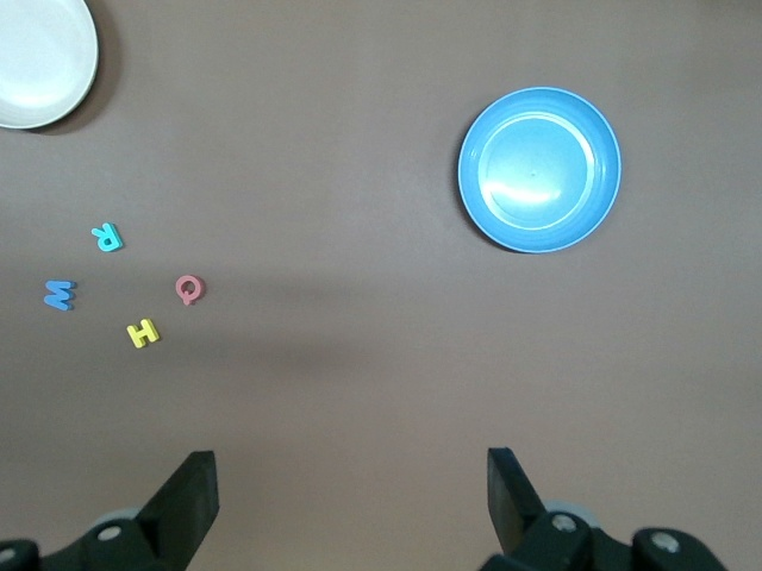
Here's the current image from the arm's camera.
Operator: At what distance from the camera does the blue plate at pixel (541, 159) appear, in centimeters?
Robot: 57.1
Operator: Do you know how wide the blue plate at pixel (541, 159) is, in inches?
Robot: 7.7
